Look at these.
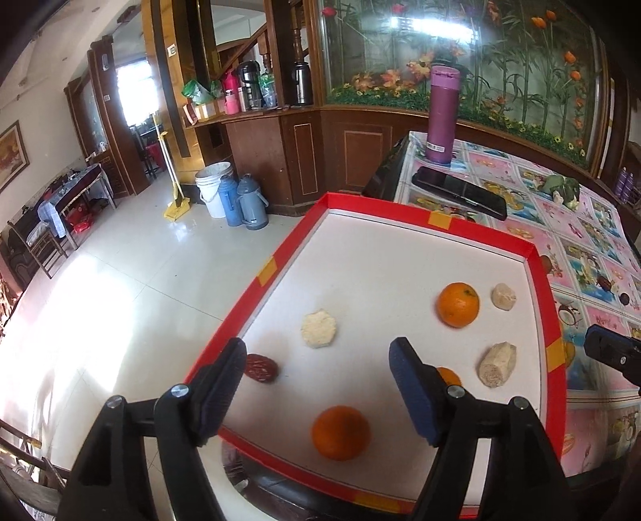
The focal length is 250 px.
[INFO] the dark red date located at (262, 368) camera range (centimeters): 15.2
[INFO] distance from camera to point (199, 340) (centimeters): 107.0
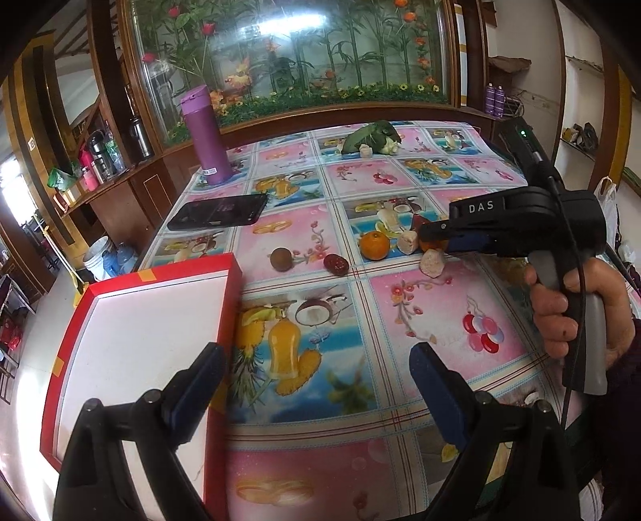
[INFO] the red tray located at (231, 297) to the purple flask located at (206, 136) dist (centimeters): 38.7
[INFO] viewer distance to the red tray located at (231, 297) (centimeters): 20.9
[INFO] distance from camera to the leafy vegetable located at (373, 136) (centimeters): 44.8
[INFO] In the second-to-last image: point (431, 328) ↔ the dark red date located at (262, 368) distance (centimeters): 13.0
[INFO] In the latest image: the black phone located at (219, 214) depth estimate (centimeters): 35.1
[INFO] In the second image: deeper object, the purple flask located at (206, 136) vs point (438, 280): purple flask located at (206, 136)
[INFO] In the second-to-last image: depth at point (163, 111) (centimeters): 138.6
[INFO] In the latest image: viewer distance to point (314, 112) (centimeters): 106.6
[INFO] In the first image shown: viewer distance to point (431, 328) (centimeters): 17.5
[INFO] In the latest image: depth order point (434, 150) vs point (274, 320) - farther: point (434, 150)
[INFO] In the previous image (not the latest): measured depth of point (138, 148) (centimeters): 242.1
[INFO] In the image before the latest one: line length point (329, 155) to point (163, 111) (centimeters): 147.7
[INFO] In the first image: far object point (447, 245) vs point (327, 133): point (327, 133)
